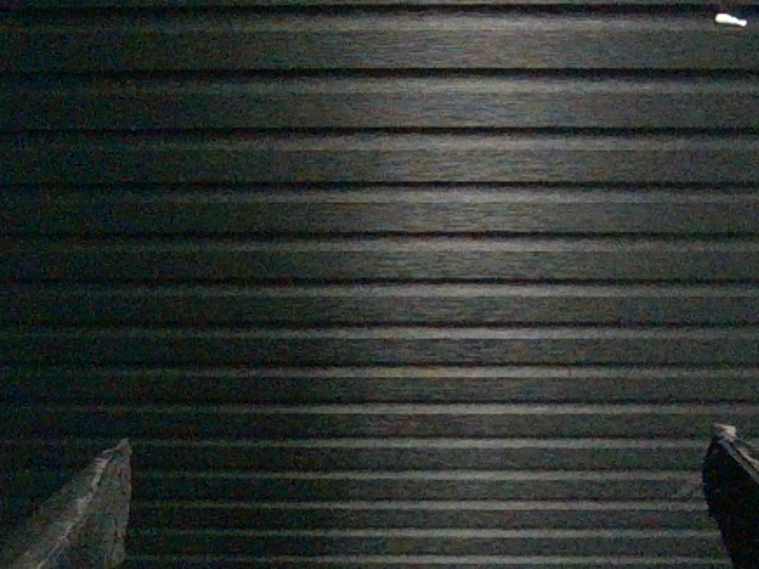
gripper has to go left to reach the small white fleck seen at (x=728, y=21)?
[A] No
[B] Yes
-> A
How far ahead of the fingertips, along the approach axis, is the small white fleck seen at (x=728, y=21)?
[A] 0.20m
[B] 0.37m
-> A
